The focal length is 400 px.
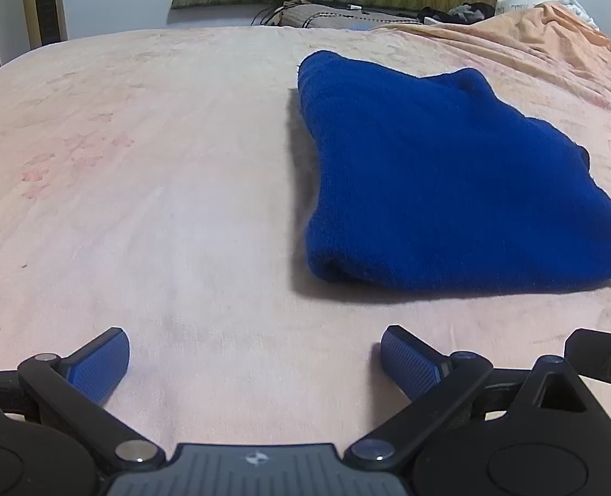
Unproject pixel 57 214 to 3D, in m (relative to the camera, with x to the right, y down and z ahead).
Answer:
(-0.144, -0.019, 0.205)

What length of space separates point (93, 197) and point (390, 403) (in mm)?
200

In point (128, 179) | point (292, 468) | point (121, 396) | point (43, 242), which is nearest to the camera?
point (292, 468)

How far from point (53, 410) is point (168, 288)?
10.6 centimetres

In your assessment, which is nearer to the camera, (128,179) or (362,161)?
(362,161)

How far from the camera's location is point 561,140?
9.83 inches

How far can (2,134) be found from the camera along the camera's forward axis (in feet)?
0.956

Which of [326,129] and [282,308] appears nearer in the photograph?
[282,308]

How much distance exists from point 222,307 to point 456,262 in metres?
0.105

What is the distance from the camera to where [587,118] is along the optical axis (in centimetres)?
44.3

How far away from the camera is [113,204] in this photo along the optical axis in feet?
0.707

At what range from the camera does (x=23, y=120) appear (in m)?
0.319

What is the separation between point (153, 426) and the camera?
0.119 meters

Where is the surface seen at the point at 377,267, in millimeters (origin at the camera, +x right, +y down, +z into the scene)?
(29, 8, 163)

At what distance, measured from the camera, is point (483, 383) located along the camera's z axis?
86 millimetres

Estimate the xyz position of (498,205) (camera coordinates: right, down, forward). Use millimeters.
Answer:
(107, -22, 204)

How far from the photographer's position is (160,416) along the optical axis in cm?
12.3

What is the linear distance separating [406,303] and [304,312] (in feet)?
0.150

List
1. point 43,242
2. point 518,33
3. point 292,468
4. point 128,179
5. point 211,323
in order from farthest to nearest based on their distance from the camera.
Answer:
1. point 518,33
2. point 128,179
3. point 43,242
4. point 211,323
5. point 292,468

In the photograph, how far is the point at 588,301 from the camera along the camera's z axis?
181 millimetres

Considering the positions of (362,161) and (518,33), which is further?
(518,33)

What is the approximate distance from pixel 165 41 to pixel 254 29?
0.587 ft

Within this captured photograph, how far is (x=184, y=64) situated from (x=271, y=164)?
0.978 ft
